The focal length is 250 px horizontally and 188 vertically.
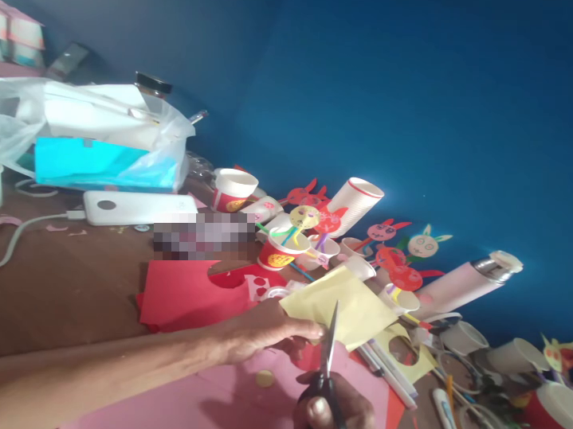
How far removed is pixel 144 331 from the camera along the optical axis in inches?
11.26

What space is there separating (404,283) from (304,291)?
200 millimetres

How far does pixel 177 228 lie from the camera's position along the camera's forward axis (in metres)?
0.429

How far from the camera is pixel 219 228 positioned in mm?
472

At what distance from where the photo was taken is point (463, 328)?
40.2 centimetres

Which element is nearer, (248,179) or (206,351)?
(206,351)

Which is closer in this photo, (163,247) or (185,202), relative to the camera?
(163,247)

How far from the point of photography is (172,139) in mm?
462

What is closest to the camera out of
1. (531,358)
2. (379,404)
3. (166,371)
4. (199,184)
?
(166,371)

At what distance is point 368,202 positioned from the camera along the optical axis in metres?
0.439

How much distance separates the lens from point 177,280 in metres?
0.346

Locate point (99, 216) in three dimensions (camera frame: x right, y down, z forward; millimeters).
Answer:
(-260, 5, 387)

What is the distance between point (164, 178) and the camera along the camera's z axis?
48.6 centimetres

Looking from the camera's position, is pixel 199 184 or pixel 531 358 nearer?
pixel 531 358

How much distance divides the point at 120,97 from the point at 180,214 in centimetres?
26.0

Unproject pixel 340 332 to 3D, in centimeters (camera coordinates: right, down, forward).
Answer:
(5.6, 16.2, 24.2)

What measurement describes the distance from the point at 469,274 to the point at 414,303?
0.365ft

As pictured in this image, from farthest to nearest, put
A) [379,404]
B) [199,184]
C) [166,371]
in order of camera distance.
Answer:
[199,184]
[379,404]
[166,371]

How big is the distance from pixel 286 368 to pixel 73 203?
1.465ft

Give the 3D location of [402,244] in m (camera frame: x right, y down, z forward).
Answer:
(0.229, 0.078, 0.466)

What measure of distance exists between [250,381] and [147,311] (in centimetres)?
15.9

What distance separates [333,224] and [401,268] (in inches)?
6.11

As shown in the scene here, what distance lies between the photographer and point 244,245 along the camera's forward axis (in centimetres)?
50.5
